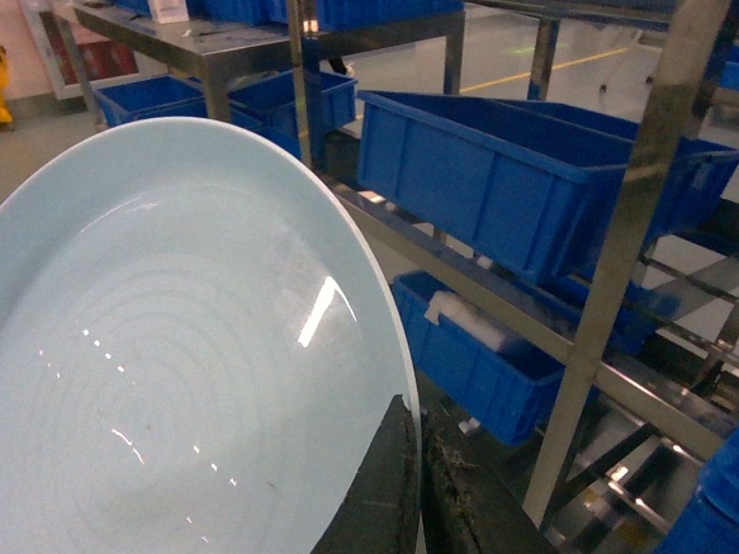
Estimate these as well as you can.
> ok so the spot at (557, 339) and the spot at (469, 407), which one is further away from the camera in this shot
The spot at (469, 407).
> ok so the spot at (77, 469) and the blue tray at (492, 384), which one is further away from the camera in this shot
The blue tray at (492, 384).
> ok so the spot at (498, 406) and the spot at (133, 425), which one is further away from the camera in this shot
The spot at (498, 406).
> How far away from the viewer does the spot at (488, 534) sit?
0.065 m.
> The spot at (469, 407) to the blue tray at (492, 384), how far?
0.095 m.
